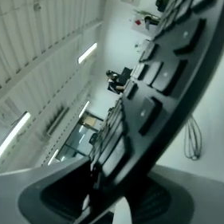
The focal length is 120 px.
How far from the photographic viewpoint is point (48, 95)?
3300 millimetres

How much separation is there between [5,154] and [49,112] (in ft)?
5.690

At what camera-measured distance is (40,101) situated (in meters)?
3.047

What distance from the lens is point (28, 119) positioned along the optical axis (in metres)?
2.907

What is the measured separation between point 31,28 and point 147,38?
3302 mm

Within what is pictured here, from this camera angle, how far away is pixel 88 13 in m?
2.918

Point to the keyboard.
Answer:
[184,55]

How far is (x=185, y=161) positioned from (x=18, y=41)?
2.516 meters

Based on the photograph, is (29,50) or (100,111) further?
(100,111)

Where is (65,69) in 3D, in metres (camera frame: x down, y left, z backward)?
(-1.339, 1.473, -3.535)

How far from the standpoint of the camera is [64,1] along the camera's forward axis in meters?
1.865

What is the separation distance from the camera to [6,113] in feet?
6.625

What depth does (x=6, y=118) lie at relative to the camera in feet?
6.820

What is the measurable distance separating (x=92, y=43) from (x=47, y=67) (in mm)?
2436

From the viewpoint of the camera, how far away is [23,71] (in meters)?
1.899

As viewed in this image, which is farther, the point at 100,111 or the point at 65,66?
the point at 100,111

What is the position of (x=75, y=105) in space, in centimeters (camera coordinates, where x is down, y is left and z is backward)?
(-30.4, 159.8, -510.0)

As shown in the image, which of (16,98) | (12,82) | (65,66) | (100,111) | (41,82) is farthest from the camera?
(100,111)
